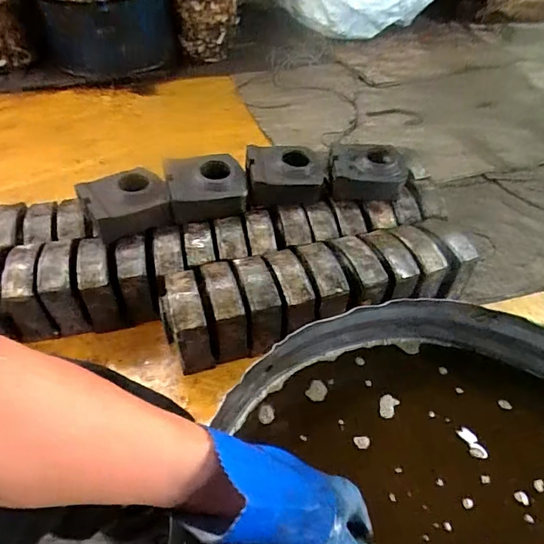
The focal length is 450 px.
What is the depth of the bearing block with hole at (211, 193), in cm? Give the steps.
Edge pixels: (169, 191), (246, 183)
Physical span ≈ 18.7 cm
Apparent span = √((246 − 169)² + (191 − 183)²) = 77 px
Depth = focal length × physical span / apparent span = 450 × 18.7 / 77 = 109.3 cm
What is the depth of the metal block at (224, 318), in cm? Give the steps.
Edge pixels: (216, 262), (237, 358)
Physical span ≈ 21.4 cm
Apparent span = √((237 − 216)² + (358 − 262)²) = 98 px
Depth = focal length × physical span / apparent span = 450 × 21.4 / 98 = 98.3 cm
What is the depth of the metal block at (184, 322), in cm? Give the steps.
Edge pixels: (173, 273), (199, 371)
Physical span ≈ 21.9 cm
Apparent span = √((199 − 173)² + (371 − 273)²) = 101 px
Depth = focal length × physical span / apparent span = 450 × 21.9 / 101 = 97.6 cm
